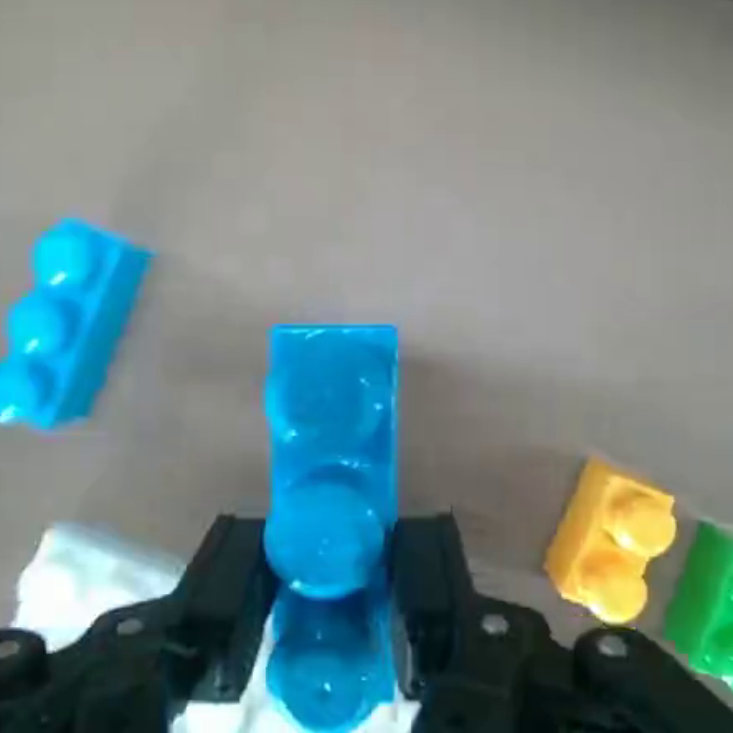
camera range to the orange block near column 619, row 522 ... 27.8 centimetres.
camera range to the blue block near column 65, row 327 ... 28.3 centimetres.
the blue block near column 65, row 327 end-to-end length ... 9.4 centimetres.
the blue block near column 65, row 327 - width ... 5.3 centimetres.
